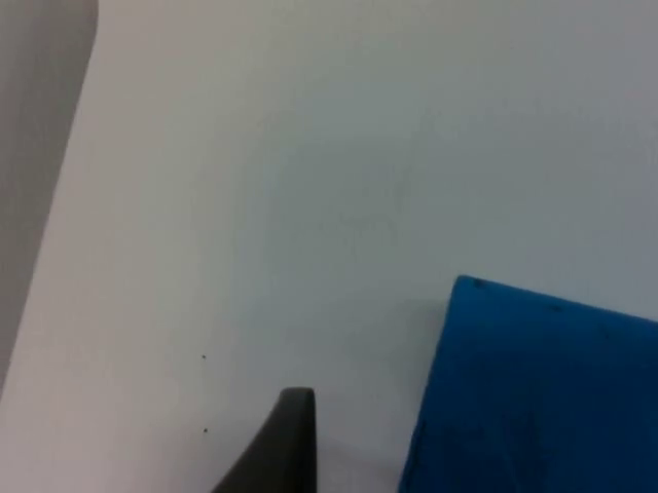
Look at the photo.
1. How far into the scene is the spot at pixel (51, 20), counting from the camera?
I'd say 28.3 centimeters.
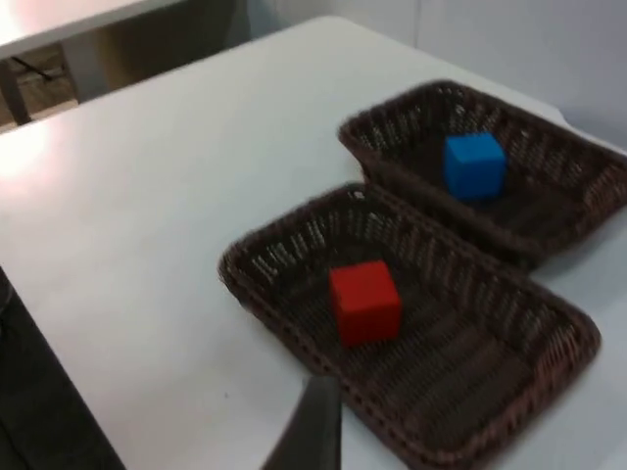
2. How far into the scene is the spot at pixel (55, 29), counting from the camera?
I'd say 105.6 centimeters.
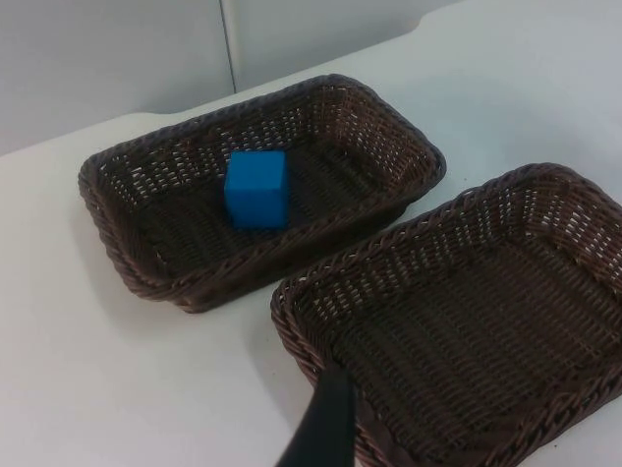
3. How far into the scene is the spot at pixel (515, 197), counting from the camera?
I'd say 52.5 centimeters.
